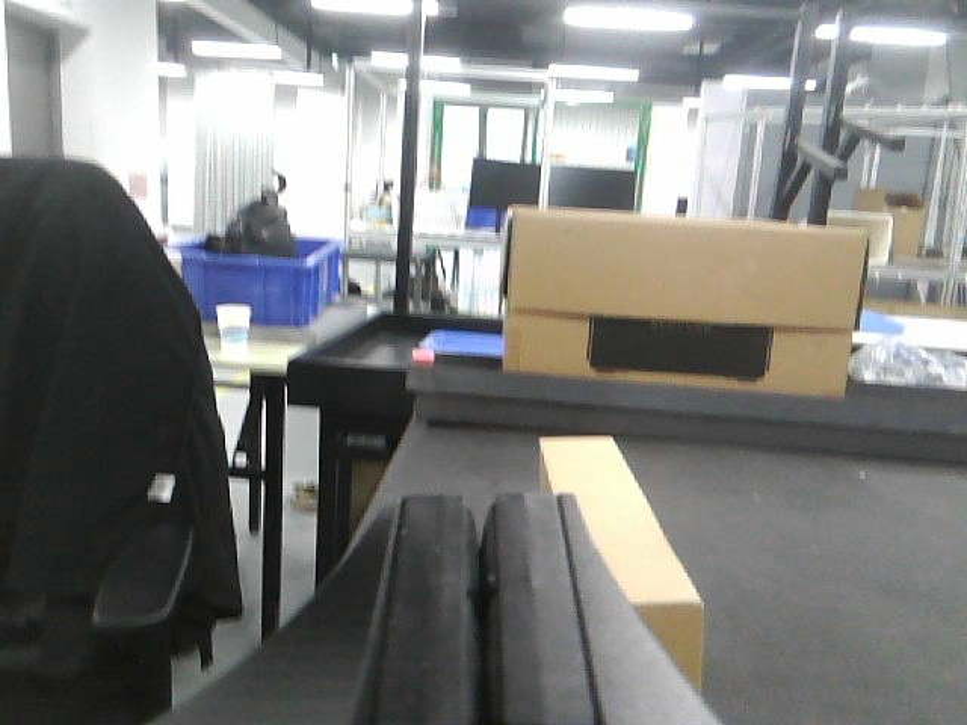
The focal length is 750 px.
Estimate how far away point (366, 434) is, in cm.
160.9
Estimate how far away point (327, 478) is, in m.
1.63
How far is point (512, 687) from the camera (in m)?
0.07
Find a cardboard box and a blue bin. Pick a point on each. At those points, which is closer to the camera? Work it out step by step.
Cardboard box: pixel (741, 305), depth ≈ 100.8 cm
Blue bin: pixel (287, 293), depth ≈ 173.1 cm
Compare the depths: 100.8 < 173.1
Answer: cardboard box
